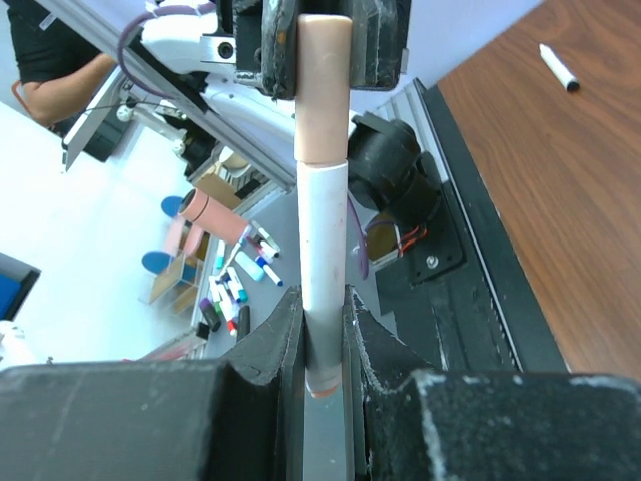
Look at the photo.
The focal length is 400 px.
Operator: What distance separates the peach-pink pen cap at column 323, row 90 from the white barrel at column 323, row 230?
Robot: I'd say 0.035 meters.
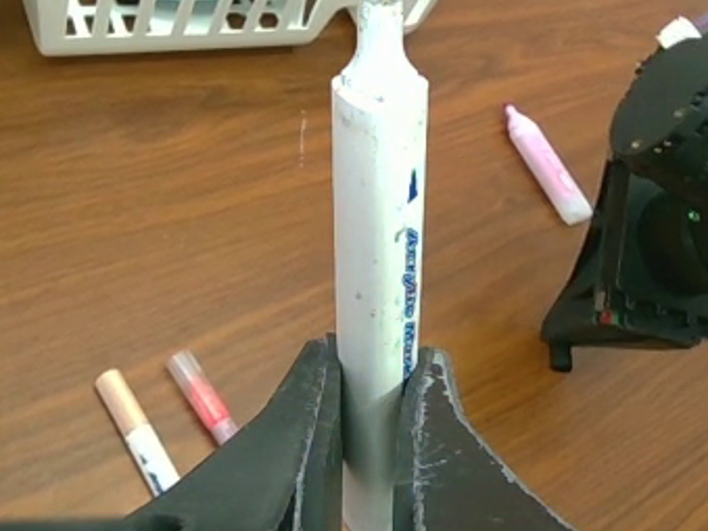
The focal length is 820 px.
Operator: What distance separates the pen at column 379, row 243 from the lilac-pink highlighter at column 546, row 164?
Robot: I'd say 0.467 meters.
